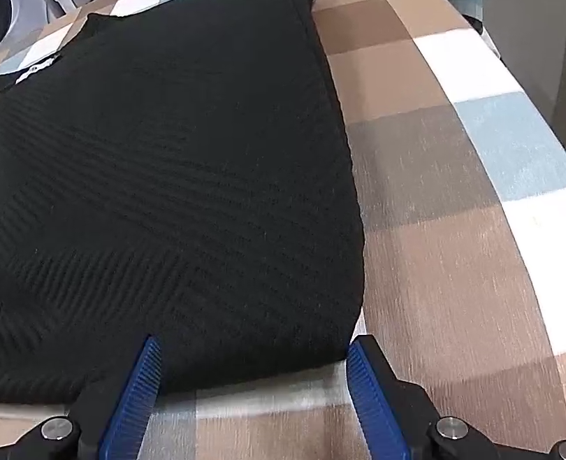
- Tell me if the point at (42, 15) is nearer to the camera than 300 centimeters.
1. Yes 2. No
- 1
- camera to the point at (30, 179) distance pls
1. 24.1 centimeters 2. 12.7 centimeters
- 1
- What's the as-the-crow-flies distance from the point at (42, 15) to the point at (512, 255)?
1. 107.7 centimeters 2. 213.2 centimeters
- 2
- whats closer to the camera the point at (504, 413) or the point at (66, 331)
1. the point at (66, 331) 2. the point at (504, 413)
- 2
- Let me know the depth of the point at (501, 292).
1. 14.7 centimeters 2. 28.4 centimeters
- 1
- What's nearer the camera in this picture, the point at (512, 255) or the point at (2, 5)?
1. the point at (512, 255) 2. the point at (2, 5)
- 1
- How much distance lies between the point at (2, 5) and the point at (501, 292), point to point?
1. 212.5 centimeters 2. 99.5 centimeters
- 1
